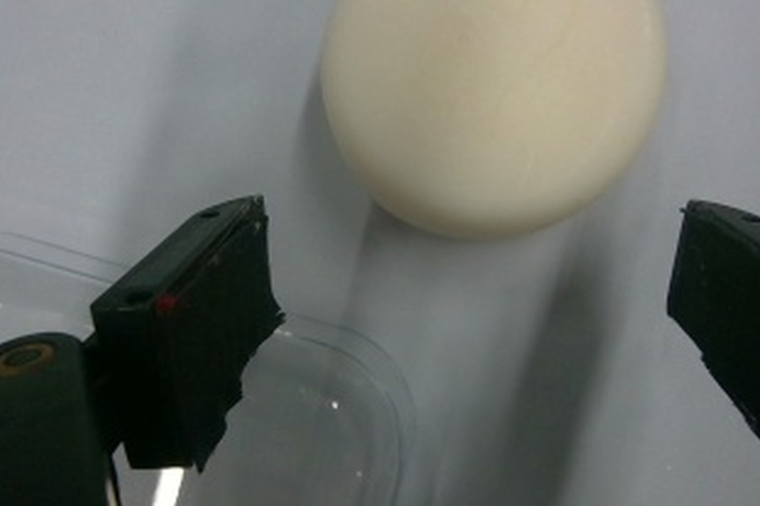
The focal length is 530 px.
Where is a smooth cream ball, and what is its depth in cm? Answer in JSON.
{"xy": [492, 59], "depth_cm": 9.4}
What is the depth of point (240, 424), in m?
0.131
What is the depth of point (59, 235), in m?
0.138
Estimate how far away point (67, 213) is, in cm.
13.8
